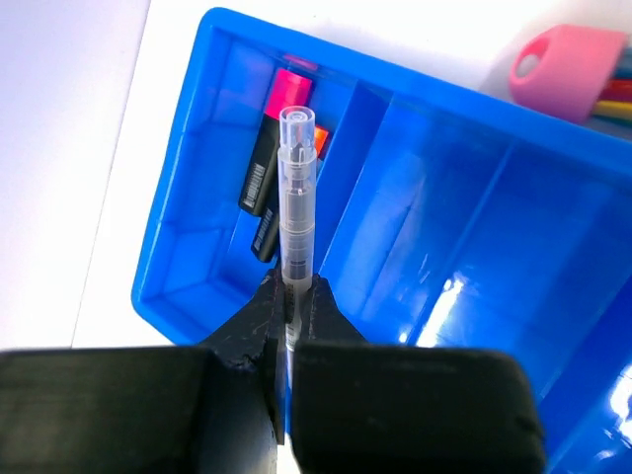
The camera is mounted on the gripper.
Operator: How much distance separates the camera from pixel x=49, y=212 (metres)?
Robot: About 0.357 metres
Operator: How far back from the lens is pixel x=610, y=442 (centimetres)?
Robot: About 21.7 centimetres
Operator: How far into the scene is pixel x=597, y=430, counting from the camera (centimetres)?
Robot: About 21.9 centimetres
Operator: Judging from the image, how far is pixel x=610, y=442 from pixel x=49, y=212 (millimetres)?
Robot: About 459 millimetres
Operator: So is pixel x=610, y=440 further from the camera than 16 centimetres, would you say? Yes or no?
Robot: Yes
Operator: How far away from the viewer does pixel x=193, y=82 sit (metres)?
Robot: About 0.222 metres
